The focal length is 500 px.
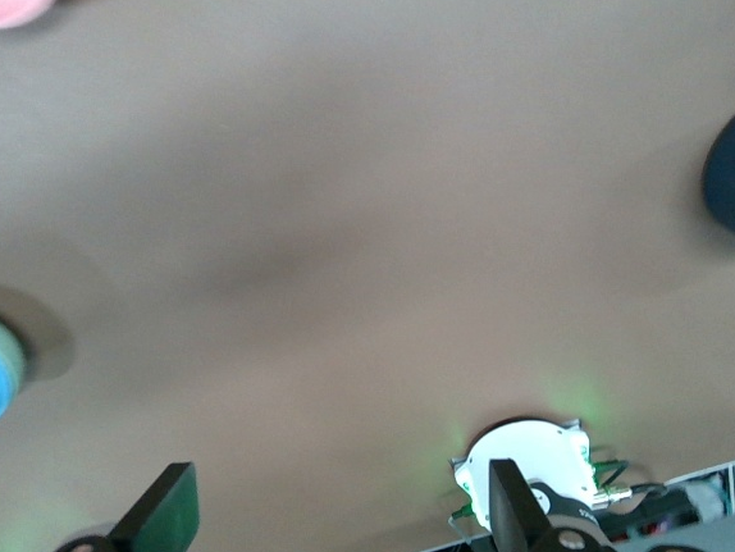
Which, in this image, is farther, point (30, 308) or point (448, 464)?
point (448, 464)

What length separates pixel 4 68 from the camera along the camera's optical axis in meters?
0.409

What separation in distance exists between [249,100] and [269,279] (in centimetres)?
18.2

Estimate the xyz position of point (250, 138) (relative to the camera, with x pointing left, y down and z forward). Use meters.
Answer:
(0.104, -0.122, 0.445)

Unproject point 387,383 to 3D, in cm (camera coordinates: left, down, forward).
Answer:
(-2.5, 13.3, 61.0)

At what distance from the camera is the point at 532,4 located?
393 mm

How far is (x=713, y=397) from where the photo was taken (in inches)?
25.27

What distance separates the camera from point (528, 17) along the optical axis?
398mm

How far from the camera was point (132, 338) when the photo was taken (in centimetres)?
56.2

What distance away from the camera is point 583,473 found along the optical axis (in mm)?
602

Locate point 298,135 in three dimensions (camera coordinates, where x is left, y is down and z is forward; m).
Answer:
(0.061, -0.125, 0.445)

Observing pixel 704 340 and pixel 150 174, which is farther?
pixel 704 340

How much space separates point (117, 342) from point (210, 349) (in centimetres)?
10.4

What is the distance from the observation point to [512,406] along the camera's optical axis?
638 millimetres

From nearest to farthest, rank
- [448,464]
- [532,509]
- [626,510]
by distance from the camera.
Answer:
[532,509], [448,464], [626,510]

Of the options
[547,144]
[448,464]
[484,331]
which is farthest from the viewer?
[448,464]

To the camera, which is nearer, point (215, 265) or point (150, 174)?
point (150, 174)

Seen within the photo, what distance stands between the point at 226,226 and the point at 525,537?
43.2 cm

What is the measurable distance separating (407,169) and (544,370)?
0.317 meters

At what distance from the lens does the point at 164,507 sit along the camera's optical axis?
0.126m

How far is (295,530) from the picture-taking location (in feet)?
2.528

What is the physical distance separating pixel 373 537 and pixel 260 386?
1.212ft

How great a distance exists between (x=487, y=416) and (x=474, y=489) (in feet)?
0.315
